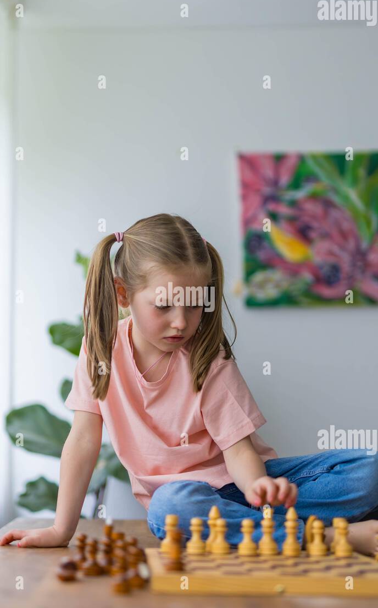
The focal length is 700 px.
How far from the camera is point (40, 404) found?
2.22 metres

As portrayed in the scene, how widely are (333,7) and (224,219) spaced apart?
34.6 inches

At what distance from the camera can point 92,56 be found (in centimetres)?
274

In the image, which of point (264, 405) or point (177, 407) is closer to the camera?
point (177, 407)

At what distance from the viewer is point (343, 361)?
8.69 ft

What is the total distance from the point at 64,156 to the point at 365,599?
2.17 meters

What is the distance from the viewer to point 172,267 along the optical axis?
135cm

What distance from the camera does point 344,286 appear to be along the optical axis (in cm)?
264

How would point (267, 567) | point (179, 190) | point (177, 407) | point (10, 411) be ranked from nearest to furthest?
point (267, 567) < point (177, 407) < point (10, 411) < point (179, 190)

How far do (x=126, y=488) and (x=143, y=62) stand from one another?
162cm

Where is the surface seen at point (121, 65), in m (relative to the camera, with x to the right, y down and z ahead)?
(-0.26, -0.92, 2.74)

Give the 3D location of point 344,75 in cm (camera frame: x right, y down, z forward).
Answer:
(61, -89, 276)

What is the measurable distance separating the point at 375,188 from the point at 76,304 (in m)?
1.22

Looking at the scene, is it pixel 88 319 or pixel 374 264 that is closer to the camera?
pixel 88 319

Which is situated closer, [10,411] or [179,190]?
[10,411]

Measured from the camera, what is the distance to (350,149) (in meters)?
2.72

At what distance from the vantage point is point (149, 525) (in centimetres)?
129

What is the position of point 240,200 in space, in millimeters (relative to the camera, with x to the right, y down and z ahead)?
(197, -394, 2671)

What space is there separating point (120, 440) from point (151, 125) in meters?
1.61

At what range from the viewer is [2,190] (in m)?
2.47

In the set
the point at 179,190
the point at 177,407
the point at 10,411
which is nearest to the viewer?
the point at 177,407

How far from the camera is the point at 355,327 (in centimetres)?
265

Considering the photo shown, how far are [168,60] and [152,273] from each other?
164 centimetres
